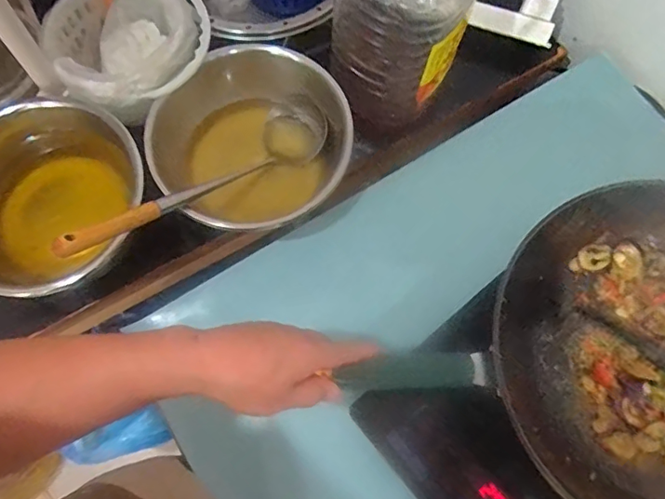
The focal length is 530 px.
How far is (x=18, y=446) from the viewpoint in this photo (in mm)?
356

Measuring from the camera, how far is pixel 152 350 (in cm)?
39.0

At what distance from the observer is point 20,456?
359 millimetres

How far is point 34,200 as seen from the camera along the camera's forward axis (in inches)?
27.44

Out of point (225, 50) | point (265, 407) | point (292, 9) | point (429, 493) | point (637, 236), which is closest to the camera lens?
point (265, 407)

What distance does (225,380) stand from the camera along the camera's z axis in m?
0.394

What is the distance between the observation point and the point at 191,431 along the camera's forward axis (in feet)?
2.008

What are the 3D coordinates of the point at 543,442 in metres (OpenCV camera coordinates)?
(0.214, 0.197, 0.558)

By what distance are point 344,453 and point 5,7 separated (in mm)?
649

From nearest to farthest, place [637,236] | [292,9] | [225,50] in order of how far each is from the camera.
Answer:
[637,236]
[225,50]
[292,9]

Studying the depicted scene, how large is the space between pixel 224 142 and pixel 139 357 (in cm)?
43.6

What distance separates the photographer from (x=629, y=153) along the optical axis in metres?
0.763

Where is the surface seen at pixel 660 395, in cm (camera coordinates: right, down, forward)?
(33.4, 14.9, 57.0)

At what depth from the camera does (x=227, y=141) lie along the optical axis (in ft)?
2.472

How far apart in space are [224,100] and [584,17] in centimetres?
58.8

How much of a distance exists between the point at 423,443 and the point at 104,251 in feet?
1.350

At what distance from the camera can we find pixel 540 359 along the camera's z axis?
0.596 m

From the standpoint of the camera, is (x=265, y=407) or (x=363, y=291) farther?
(x=363, y=291)

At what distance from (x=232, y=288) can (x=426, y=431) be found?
282 millimetres

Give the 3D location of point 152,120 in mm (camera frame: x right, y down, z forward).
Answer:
(-234, -167, 667)

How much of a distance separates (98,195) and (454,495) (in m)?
0.606

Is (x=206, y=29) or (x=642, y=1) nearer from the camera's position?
(x=206, y=29)

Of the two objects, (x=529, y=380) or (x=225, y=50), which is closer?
(x=529, y=380)
